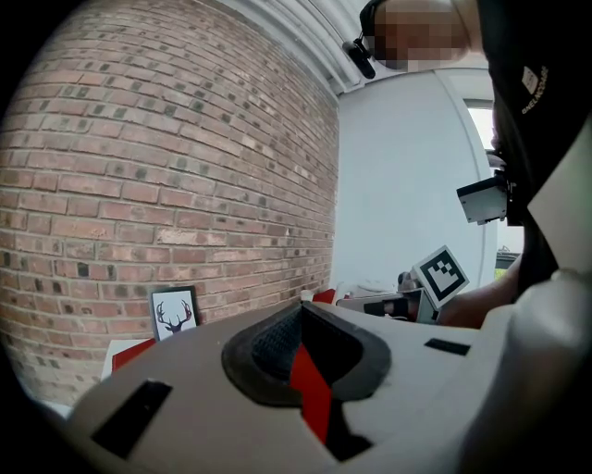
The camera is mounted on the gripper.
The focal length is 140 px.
Let me know the depth of point <325, 283>.
About 105.4 centimetres from the camera.
Let me know the depth of point <245, 330>.
About 6.5 centimetres from the camera.
Let me know the depth of point <389, 305>.
About 15.8 centimetres from the camera.
Let me know the depth of point <411, 226>.
About 78.5 centimetres from the camera.
Let me know the depth of point <289, 339>.
About 8.5 centimetres from the camera.
Let me know the depth of point <270, 186>.
About 61.3 centimetres from the camera.
